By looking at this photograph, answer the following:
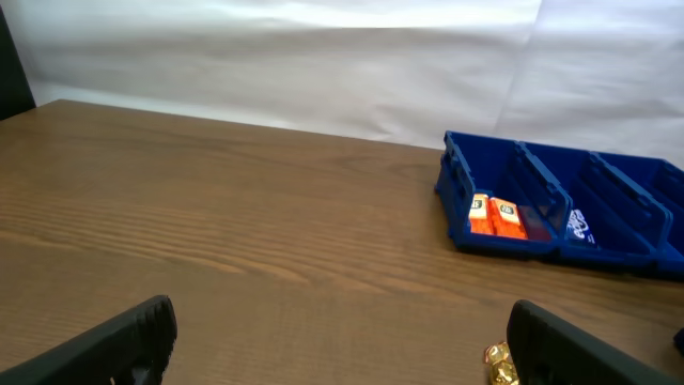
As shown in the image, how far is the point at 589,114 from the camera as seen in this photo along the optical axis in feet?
1.82

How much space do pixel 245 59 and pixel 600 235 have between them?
0.57m

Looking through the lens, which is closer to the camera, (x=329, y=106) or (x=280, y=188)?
(x=280, y=188)

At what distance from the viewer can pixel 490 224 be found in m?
0.39

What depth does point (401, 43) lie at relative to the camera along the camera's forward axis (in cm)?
52.9

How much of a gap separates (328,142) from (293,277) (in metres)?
0.32

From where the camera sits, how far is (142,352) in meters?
0.09

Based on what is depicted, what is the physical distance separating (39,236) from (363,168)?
1.301 ft

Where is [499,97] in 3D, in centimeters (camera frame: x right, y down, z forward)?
(26.4, -15.3, 55.1)

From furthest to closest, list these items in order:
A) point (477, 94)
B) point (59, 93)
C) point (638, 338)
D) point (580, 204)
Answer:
point (59, 93) → point (477, 94) → point (580, 204) → point (638, 338)

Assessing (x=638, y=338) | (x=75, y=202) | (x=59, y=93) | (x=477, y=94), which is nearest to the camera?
(x=638, y=338)

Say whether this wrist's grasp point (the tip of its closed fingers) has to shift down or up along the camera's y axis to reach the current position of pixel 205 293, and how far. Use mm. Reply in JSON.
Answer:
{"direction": "down", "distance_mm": 53}

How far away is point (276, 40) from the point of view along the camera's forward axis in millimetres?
551

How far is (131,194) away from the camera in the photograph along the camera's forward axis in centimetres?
41.6

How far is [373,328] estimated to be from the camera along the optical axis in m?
0.29

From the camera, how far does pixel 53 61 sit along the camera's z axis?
61.2 cm

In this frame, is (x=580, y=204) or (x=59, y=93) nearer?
(x=580, y=204)

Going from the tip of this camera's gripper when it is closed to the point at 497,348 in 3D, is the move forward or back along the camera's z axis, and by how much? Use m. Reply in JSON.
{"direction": "forward", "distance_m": 0.176}

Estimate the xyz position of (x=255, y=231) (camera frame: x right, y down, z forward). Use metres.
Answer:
(-0.086, 0.042, 0.381)

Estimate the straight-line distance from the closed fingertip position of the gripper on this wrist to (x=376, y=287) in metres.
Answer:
0.24

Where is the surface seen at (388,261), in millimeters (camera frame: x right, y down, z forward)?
(57, 71, 362)

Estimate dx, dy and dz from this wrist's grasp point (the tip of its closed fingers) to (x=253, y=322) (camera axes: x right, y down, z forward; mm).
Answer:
(-67, 71, 189)

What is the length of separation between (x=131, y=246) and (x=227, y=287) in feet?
0.37

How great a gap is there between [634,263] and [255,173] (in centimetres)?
45.7

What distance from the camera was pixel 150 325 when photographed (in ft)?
0.29

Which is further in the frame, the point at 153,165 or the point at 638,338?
the point at 153,165

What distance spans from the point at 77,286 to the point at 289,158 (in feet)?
1.02
